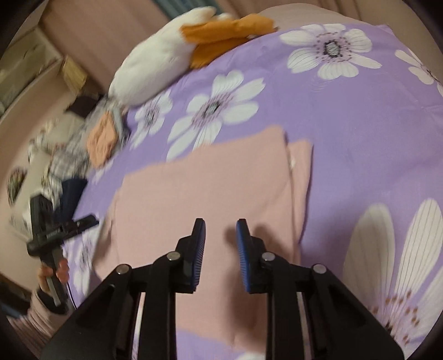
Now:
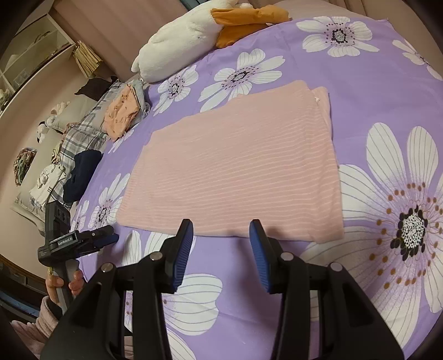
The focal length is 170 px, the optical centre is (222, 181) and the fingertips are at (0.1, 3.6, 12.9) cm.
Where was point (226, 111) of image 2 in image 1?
[186, 169]
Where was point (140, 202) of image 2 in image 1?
[115, 250]
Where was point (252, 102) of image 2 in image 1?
[215, 159]
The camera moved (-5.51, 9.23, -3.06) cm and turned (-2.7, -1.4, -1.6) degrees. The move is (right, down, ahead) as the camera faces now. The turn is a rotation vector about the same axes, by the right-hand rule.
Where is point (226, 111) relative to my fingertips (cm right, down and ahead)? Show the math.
Same point in image 1: (186, 169)
Lens distortion: too large to triangulate
Estimated depth: about 28.7 cm
Right of the camera: about 0.7 cm
Down from the camera: about -12.5 cm
From the fingertips = (right, down, depth) - fingertips = (0.7, -12.5, 28.7) - (0.1, 3.6, 12.9) = (0.6, -16.1, 15.8) cm
Between the fingers? no
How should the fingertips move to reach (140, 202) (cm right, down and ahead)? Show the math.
Same point in image 1: (115, 250)
Lens distortion: too large to triangulate
Estimated depth: about 28.9 cm
Right of the camera: about -15.3 cm
Down from the camera: about 4.0 cm
From the fingertips = (right, down, depth) - fingertips = (-15.3, 4.0, 28.9) - (0.1, 3.6, 12.9) = (-15.4, 0.4, 16.0) cm
Between the fingers? no
